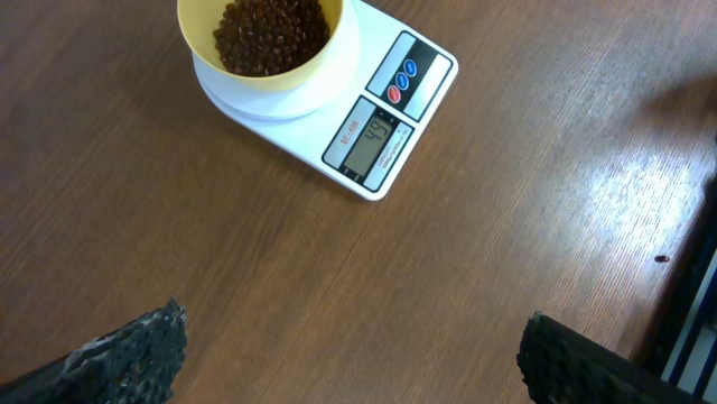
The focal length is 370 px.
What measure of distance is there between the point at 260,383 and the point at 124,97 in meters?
0.287

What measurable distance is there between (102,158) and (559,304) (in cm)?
42.6

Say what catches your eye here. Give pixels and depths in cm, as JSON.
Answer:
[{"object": "scale", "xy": [385, 128], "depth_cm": 31.5}]

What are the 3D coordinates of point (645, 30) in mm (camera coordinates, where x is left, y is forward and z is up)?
(-282, 353, 168)

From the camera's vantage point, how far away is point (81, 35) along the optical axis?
13.73 inches

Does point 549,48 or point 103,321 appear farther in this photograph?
point 549,48

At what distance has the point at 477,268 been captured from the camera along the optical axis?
0.314 meters

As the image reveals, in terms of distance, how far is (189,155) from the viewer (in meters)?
0.329

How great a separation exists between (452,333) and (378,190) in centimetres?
13.6

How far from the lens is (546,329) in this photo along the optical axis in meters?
0.089

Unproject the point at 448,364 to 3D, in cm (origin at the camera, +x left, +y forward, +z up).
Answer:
(-7.5, 30.1, -13.4)

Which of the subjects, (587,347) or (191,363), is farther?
(191,363)

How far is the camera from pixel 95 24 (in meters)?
0.351

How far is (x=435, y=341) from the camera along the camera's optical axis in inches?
11.97

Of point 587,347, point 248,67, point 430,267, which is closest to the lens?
point 587,347

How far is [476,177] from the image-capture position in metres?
0.327

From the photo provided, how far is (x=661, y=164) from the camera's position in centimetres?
33.1

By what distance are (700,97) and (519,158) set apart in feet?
0.619
